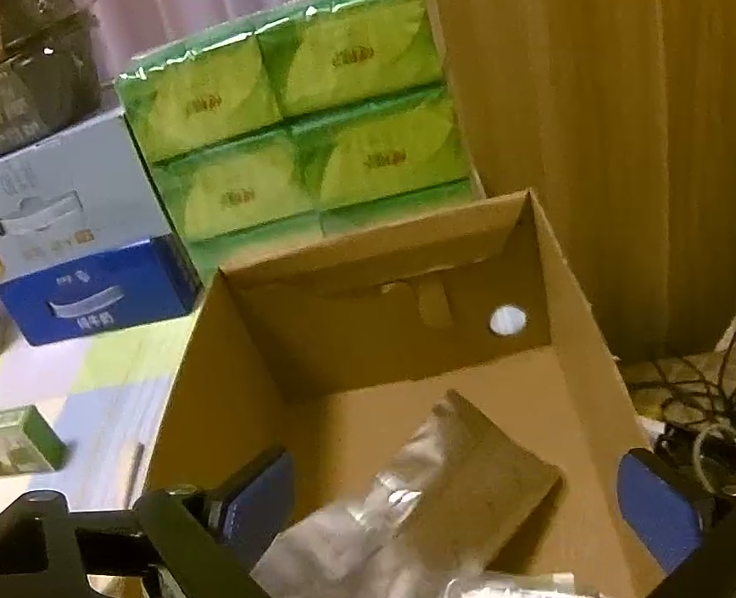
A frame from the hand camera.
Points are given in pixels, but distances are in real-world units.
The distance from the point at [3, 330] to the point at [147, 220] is 31.0 centimeters.
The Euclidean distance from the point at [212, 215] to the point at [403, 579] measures 37.4 centimeters.
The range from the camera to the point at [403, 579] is 25.7 centimeters.
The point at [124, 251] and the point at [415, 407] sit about 32.8 centimeters from each other.
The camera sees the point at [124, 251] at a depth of 58.3 centimeters.
